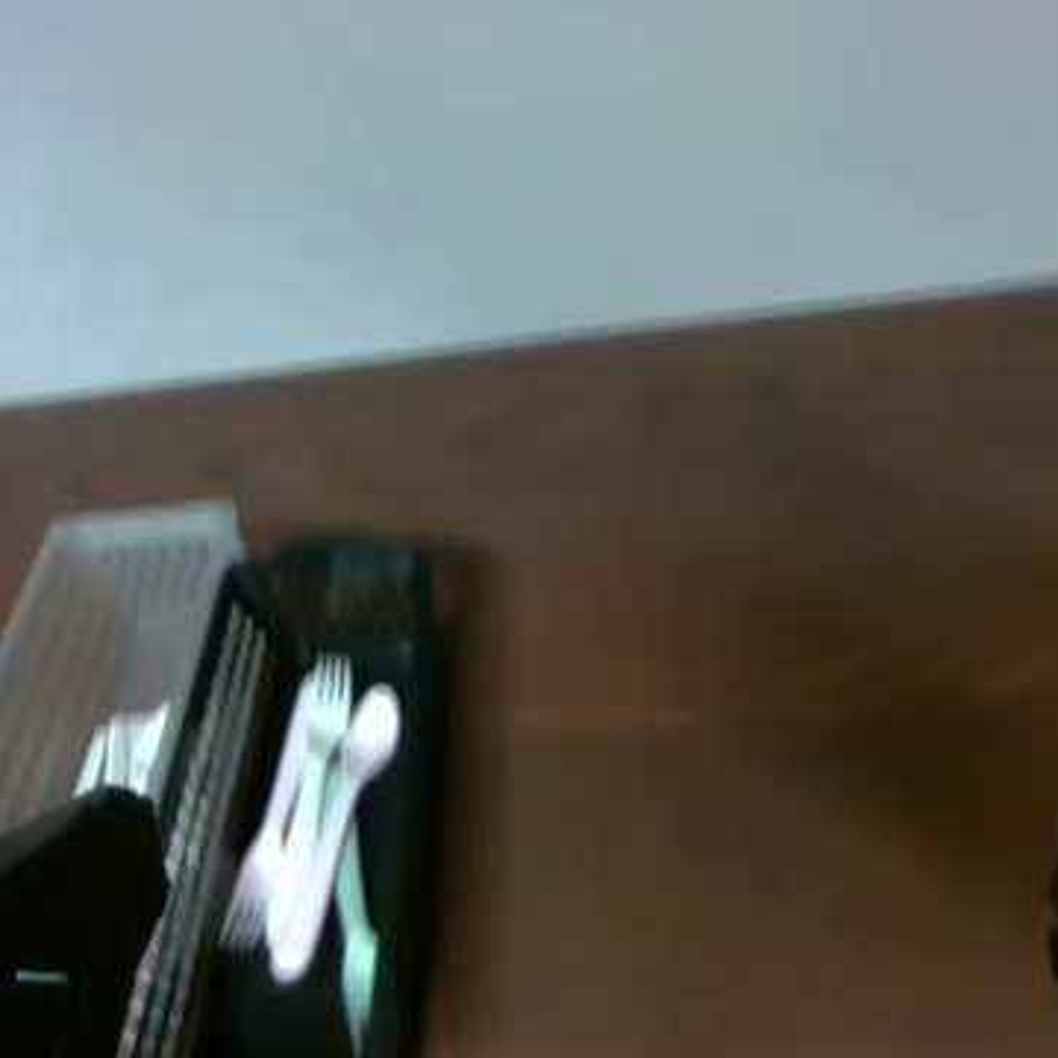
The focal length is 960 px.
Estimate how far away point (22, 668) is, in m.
0.540
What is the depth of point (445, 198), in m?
0.667
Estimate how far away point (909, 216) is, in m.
0.685
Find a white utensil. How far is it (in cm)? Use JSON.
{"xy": [368, 745], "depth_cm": 54.4}
